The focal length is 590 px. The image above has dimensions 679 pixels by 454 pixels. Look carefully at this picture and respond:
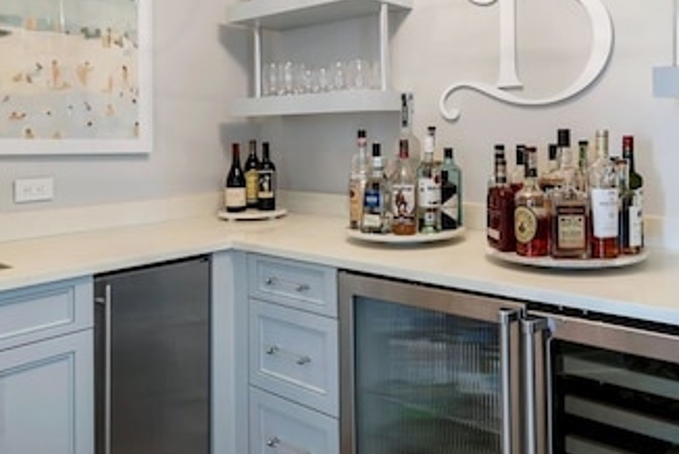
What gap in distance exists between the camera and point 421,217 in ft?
6.39

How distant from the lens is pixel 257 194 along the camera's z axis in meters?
2.71

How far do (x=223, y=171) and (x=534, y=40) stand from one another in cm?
161

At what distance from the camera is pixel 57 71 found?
7.56 feet

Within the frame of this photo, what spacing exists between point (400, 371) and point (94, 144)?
1514 millimetres

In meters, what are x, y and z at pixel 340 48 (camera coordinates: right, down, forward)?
(0.01, -0.79, 2.56)

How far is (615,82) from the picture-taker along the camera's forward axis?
1.75m

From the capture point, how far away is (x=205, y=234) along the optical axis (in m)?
2.27

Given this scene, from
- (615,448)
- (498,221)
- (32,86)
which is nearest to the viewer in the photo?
(615,448)

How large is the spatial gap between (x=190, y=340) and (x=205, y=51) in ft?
4.53

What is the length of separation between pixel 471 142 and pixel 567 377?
1.02 m

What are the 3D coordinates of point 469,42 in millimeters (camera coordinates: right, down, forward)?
(494, -698, 2120)

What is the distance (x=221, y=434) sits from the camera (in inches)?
85.9

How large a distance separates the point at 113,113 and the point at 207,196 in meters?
0.57

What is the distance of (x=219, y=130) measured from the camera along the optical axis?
113 inches

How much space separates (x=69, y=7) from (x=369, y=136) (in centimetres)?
125

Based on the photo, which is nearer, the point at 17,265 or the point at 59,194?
the point at 17,265

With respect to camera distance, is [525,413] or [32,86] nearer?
[525,413]

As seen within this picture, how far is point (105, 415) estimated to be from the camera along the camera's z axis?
1901 mm

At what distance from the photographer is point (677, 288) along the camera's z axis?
1.29 metres

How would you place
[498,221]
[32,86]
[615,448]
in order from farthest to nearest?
[32,86] > [498,221] > [615,448]

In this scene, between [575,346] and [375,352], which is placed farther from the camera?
[375,352]

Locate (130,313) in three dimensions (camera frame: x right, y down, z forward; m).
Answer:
(-0.60, 0.24, 1.90)
